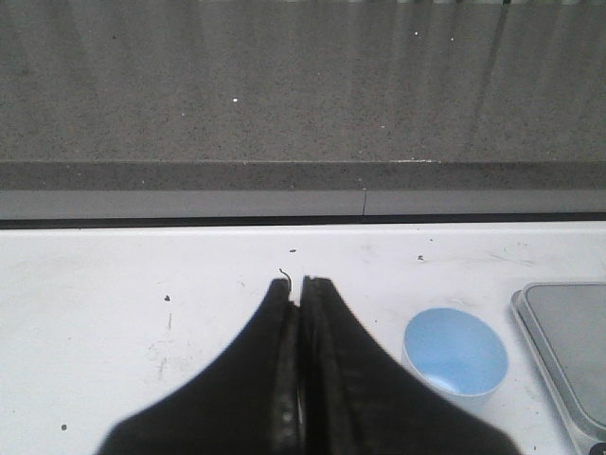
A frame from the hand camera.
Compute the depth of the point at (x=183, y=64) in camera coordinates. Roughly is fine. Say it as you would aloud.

seventy-two centimetres

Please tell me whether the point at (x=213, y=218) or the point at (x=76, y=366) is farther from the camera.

the point at (x=213, y=218)

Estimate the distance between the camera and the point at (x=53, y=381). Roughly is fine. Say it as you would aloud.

forty-one centimetres

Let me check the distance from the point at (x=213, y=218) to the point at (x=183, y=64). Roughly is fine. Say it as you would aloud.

twenty-eight centimetres

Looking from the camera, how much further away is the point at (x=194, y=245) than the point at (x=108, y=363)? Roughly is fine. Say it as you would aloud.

twelve centimetres

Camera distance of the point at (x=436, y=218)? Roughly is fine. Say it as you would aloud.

fifty-nine centimetres

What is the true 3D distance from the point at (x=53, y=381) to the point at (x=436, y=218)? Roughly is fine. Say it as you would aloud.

forty-five centimetres

